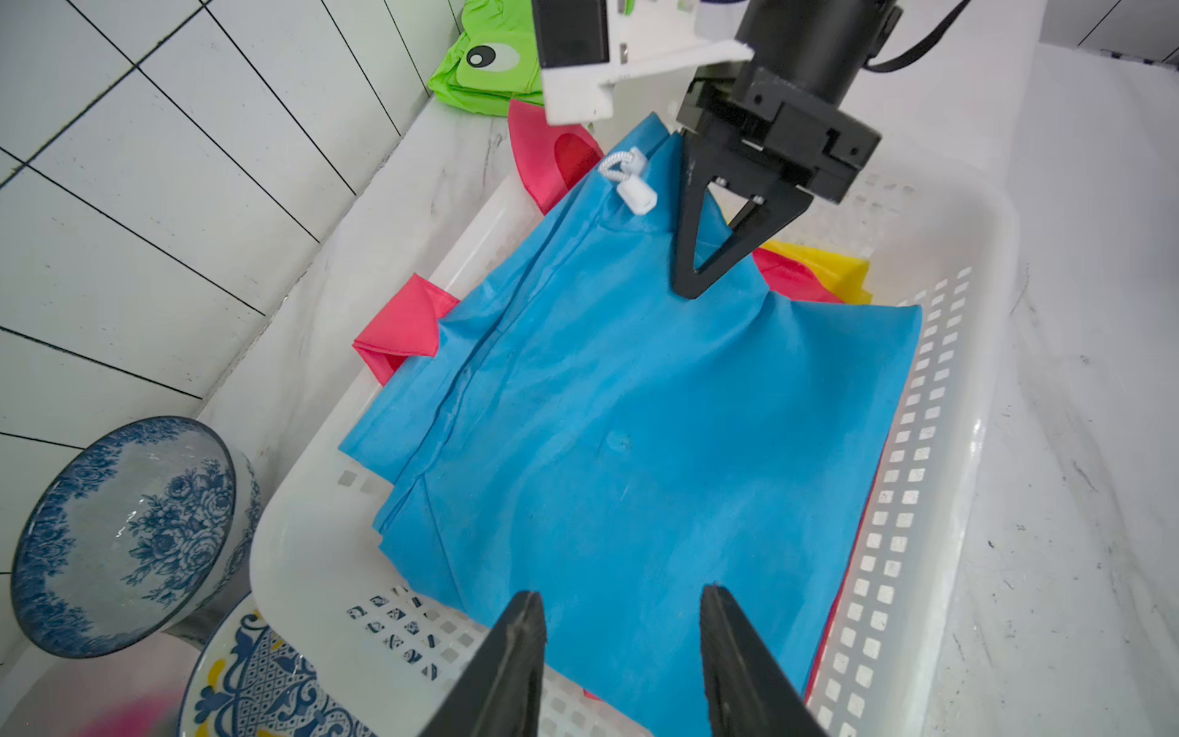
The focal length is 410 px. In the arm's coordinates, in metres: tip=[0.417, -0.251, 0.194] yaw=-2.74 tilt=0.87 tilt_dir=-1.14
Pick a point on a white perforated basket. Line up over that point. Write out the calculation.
White perforated basket: pixel (923, 216)
Spot straight below the gripper: (613, 578)
Offset right in the image: about 0.199 m
Offset up in the image: about 0.192 m
Image right, in the arm's axes = (cos(yaw), sin(yaw)) = (cos(-2.74), sin(-2.74)) = (-0.920, -0.391)
Image up, in the arm's axes = (-sin(yaw), cos(yaw)) = (0.391, -0.920)
Move = offset right * image right + offset up * image up = 0.199 * (-0.920, -0.391) + 0.192 * (0.391, -0.920) = (-0.108, -0.254) m
Target = tip + move = (0.417, -0.251) + (-0.108, -0.254) = (0.309, -0.505) m
Distance to move = sqrt((-0.108)^2 + (-0.254)^2) = 0.276 m
Lined up before moving (within 0.02 m)? 0.276 >= 0.02, so no
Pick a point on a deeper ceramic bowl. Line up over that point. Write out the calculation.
Deeper ceramic bowl: pixel (137, 535)
Spot straight below the gripper: (613, 578)
Offset right in the image: about -0.308 m
Offset up in the image: about 0.022 m
Image right, in the arm's axes = (cos(yaw), sin(yaw)) = (cos(-2.74), sin(-2.74)) = (-0.920, -0.391)
Image up, in the arm's axes = (-sin(yaw), cos(yaw)) = (0.391, -0.920)
Move = offset right * image right + offset up * image up = -0.308 * (-0.920, -0.391) + 0.022 * (0.391, -0.920) = (0.292, 0.100) m
Target = tip + move = (0.417, -0.251) + (0.292, 0.100) = (0.709, -0.151) m
Distance to move = sqrt(0.292^2 + 0.100^2) = 0.309 m
Lined up before moving (within 0.02 m)? 0.309 >= 0.02, so no
